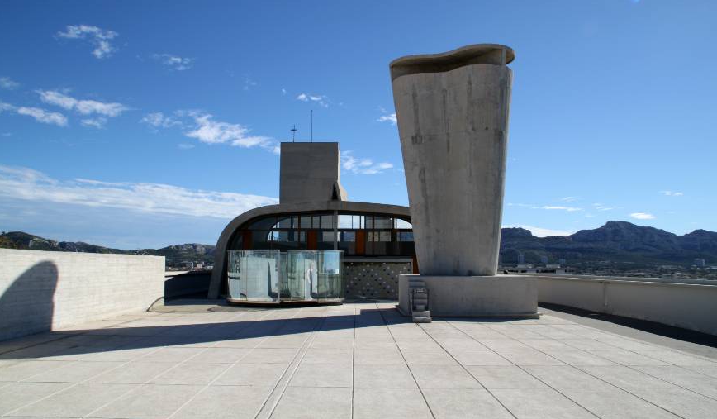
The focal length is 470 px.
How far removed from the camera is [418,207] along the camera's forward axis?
596 inches

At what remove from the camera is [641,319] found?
14326mm

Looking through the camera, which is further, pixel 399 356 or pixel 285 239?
pixel 285 239

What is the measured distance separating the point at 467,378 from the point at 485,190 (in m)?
8.26

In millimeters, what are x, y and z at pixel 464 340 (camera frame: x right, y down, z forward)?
(2359, 2917, 10424)

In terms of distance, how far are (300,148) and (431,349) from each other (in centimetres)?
3504

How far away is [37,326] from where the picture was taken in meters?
11.3

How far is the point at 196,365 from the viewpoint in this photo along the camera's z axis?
8.03 meters

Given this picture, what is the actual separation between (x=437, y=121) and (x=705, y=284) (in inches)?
348

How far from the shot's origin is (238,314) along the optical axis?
15.9 metres

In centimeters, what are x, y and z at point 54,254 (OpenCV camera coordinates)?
(-784, 117, 1207)

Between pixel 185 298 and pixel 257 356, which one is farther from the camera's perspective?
pixel 185 298

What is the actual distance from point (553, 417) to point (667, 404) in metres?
1.77

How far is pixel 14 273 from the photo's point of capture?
35.1 feet

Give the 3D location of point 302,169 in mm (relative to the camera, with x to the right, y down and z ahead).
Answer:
(-5060, -3678, 42547)

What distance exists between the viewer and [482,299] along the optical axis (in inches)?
560

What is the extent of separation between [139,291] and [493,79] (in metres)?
13.8

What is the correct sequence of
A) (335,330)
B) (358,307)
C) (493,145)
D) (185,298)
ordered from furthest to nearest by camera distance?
(185,298) > (358,307) > (493,145) > (335,330)

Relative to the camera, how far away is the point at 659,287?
45.3 ft

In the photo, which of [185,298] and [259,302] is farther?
[185,298]

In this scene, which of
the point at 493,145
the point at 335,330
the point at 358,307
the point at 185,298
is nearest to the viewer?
the point at 335,330

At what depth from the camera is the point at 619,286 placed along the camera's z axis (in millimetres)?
15598

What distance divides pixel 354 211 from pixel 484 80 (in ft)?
38.9
